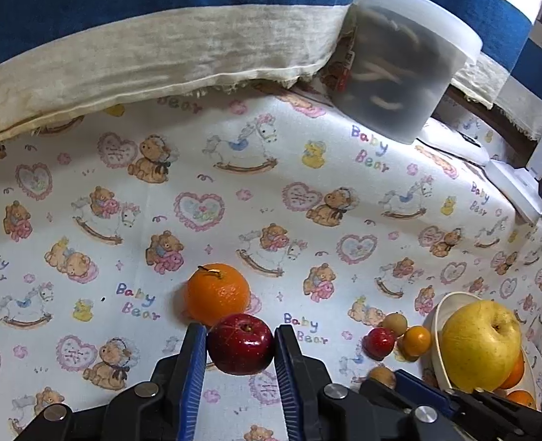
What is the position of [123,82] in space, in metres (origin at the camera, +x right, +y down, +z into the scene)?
(-0.067, -0.068, 0.123)

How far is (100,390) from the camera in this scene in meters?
0.141

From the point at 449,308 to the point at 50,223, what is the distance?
0.396m

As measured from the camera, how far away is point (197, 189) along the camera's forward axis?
208 mm

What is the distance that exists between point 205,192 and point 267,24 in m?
0.121

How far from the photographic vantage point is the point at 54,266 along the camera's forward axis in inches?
7.59

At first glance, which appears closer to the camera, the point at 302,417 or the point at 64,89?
the point at 302,417

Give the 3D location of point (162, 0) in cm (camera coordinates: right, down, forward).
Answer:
(-4.5, -10.2, 10.6)

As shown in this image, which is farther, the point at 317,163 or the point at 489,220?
the point at 489,220

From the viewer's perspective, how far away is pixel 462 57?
163 millimetres

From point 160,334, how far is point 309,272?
131 millimetres

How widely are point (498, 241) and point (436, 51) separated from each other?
0.719 feet

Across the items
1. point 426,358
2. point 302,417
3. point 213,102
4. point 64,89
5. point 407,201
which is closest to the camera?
point 302,417

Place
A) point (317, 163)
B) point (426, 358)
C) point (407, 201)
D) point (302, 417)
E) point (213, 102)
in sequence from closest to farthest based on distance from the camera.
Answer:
1. point (302, 417)
2. point (213, 102)
3. point (317, 163)
4. point (407, 201)
5. point (426, 358)

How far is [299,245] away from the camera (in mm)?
243

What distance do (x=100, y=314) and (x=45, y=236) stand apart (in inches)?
3.27

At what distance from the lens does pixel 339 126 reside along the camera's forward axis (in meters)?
0.191

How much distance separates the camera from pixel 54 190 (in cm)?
18.3

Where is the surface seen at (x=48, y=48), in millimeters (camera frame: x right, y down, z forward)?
(-101, -87, 100)

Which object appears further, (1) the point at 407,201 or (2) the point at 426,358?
(2) the point at 426,358

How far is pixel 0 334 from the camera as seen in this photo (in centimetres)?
13.4

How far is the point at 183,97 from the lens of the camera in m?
0.167

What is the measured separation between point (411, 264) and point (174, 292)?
0.702ft
